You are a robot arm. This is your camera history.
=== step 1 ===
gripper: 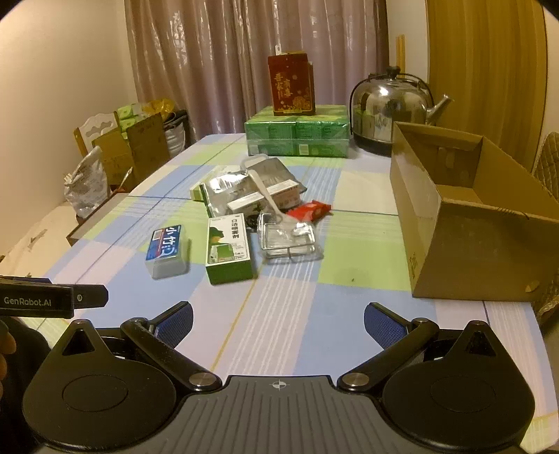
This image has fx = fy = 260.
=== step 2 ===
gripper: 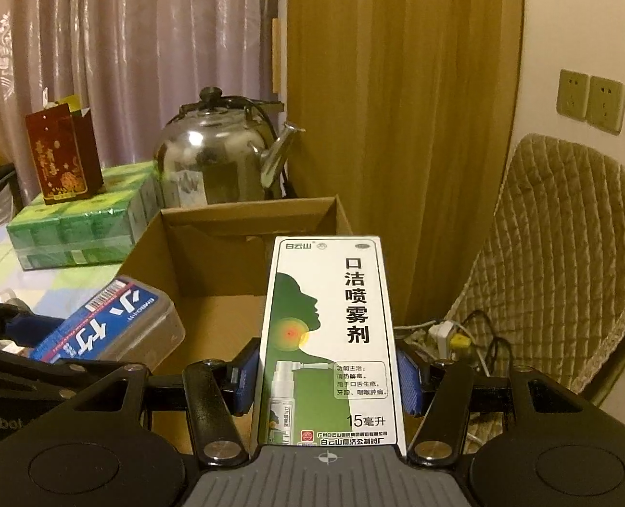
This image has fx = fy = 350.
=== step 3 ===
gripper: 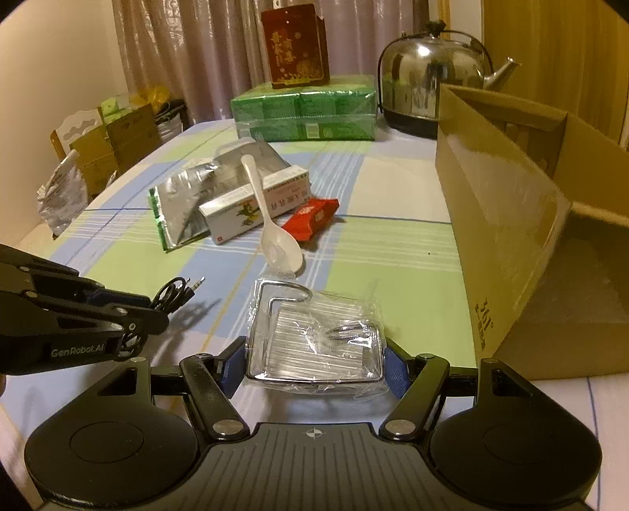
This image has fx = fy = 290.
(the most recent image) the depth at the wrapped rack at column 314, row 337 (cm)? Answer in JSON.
{"answer_cm": 12.8}

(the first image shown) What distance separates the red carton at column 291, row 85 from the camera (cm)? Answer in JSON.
{"answer_cm": 55.8}

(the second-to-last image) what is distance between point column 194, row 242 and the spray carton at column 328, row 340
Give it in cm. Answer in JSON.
{"answer_cm": 31.1}

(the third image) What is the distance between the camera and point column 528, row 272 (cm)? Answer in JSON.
{"answer_cm": 10.5}

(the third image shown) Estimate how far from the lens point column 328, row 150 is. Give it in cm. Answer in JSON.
{"answer_cm": 44.2}

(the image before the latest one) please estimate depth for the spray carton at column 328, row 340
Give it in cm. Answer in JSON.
{"answer_cm": 12.6}

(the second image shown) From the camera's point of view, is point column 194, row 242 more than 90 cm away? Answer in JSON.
{"answer": false}

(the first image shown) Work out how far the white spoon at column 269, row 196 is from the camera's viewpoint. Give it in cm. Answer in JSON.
{"answer_cm": 40.8}

